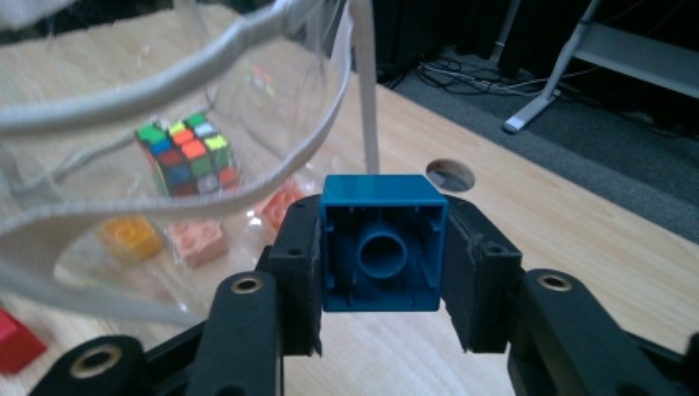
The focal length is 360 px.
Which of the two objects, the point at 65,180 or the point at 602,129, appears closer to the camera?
the point at 65,180

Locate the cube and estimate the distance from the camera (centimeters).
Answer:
(188, 152), 26.8 centimeters

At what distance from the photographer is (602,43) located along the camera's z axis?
150.1 centimetres

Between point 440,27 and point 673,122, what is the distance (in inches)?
46.48

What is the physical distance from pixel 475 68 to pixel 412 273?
209.2 centimetres

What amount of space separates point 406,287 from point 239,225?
23.0 cm

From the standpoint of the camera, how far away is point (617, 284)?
0.287m

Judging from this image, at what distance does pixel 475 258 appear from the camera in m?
0.074

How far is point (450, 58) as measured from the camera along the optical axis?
2004 millimetres

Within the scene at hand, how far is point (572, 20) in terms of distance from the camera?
165.7 cm

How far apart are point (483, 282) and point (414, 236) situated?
0.089 feet

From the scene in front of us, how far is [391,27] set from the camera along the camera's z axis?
60.49 inches

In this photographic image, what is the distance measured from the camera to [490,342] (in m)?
0.076

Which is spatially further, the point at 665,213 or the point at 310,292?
the point at 665,213

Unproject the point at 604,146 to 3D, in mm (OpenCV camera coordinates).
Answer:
(1099, -224, 1536)

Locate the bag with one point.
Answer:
[188,108]

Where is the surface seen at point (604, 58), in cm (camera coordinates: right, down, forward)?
(108.2, -59.1, 151.1)

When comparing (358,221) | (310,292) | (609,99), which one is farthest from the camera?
(609,99)

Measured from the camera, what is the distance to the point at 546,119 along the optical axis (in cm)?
164.6

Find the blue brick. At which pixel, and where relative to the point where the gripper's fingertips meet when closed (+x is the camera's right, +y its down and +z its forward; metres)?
(383, 243), offset (0.000, 0.006, -0.015)
